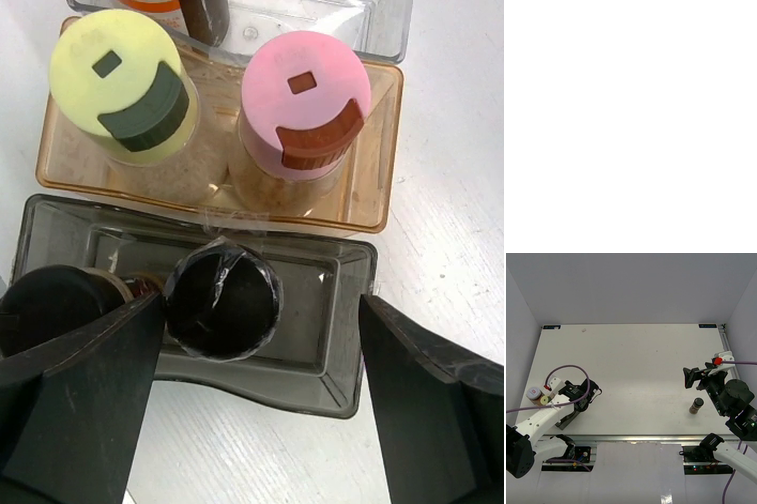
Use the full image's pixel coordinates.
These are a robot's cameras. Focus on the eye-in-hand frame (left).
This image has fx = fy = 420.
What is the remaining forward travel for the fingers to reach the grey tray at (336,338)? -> 0.03 metres
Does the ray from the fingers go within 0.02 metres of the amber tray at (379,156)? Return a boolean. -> False
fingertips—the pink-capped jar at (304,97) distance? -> 0.07 metres
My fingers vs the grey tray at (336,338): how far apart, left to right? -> 0.04 metres right
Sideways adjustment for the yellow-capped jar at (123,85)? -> 0.05 metres left
